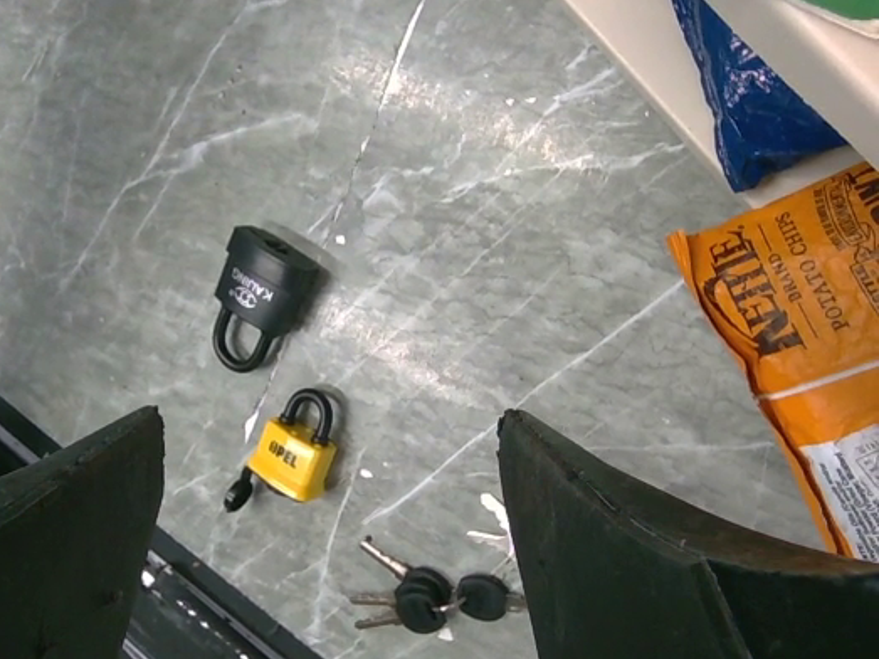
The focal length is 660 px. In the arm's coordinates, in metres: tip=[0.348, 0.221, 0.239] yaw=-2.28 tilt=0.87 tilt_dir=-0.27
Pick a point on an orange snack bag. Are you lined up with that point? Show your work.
Orange snack bag: pixel (794, 343)
Spot straight below the gripper: (542, 333)
Gap right in the picture ~ 0.106 m
Gap up in the picture ~ 0.005 m
Picture right, in the arm's axes = (cos(yaw), sin(yaw)) = (cos(-2.28), sin(-2.28)) = (-0.651, -0.759)
Picture up, in the arm's axes = (-sin(yaw), cos(yaw)) = (0.759, -0.651)
Move = gap right * picture right + gap up * picture up = 0.106 * (-0.651, -0.759) + 0.005 * (0.759, -0.651) = (-0.065, -0.084) m
Target = tip + move = (0.348, 0.221) + (-0.065, -0.084) = (0.283, 0.137) m
Length of the move = sqrt((-0.065)**2 + (-0.084)**2) = 0.106 m
Lined up (within 0.02 m)? 0.106 >= 0.02, so no
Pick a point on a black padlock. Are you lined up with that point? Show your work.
Black padlock: pixel (261, 289)
Spot straight below the gripper: (542, 333)
Gap right in the picture ~ -0.158 m
Gap up in the picture ~ 0.021 m
Picture right, in the arm's axes = (cos(yaw), sin(yaw)) = (cos(-2.28), sin(-2.28)) = (-0.651, -0.759)
Picture up, in the arm's axes = (-sin(yaw), cos(yaw)) = (0.759, -0.651)
Move = gap right * picture right + gap up * picture up = -0.158 * (-0.651, -0.759) + 0.021 * (0.759, -0.651) = (0.119, 0.106) m
Target = tip + move = (0.348, 0.221) + (0.119, 0.106) = (0.467, 0.327) m
Length of the move = sqrt(0.119**2 + 0.106**2) = 0.159 m
Lined up (within 0.02 m)? 0.159 >= 0.02, so no
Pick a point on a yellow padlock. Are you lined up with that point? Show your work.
Yellow padlock: pixel (294, 459)
Spot straight below the gripper: (542, 333)
Gap right in the picture ~ -0.137 m
Gap up in the picture ~ -0.080 m
Picture right, in the arm's axes = (cos(yaw), sin(yaw)) = (cos(-2.28), sin(-2.28)) = (-0.651, -0.759)
Picture up, in the arm's axes = (-sin(yaw), cos(yaw)) = (0.759, -0.651)
Move = gap right * picture right + gap up * picture up = -0.137 * (-0.651, -0.759) + (-0.080) * (0.759, -0.651) = (0.028, 0.156) m
Target = tip + move = (0.348, 0.221) + (0.028, 0.156) = (0.376, 0.377) m
Length of the move = sqrt(0.028**2 + 0.156**2) = 0.158 m
Lined up (within 0.02 m)? 0.158 >= 0.02, so no
